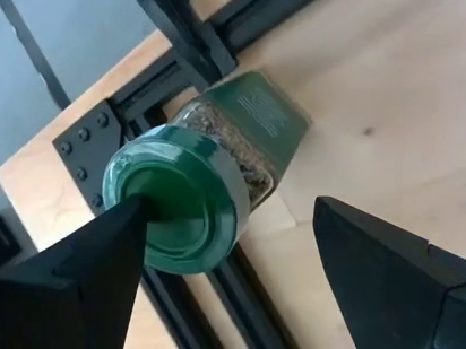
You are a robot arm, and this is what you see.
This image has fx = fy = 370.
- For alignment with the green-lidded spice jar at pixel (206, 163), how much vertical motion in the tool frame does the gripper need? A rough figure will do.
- up by 17mm
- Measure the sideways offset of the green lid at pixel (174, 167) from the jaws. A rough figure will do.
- left by 14mm
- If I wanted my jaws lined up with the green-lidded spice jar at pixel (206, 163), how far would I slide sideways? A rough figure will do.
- left by 5mm
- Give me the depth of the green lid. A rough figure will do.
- 101mm
